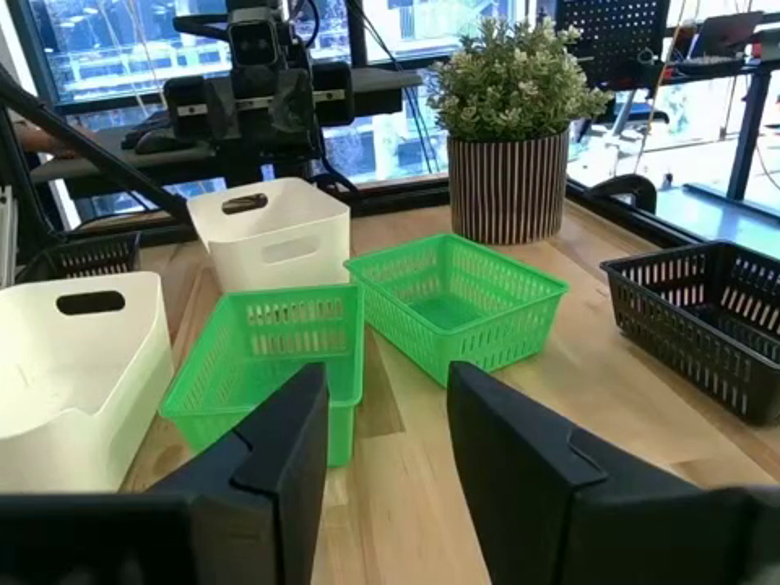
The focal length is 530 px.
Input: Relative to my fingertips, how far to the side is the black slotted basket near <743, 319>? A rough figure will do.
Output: Right by 31 cm
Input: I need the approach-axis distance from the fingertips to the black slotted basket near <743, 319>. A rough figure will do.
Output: 28 cm
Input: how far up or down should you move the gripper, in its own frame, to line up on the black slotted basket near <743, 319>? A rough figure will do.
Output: Down by 11 cm
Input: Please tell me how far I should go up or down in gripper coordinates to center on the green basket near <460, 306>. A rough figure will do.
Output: Down by 12 cm
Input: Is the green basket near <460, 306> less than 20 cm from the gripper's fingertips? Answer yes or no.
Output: No
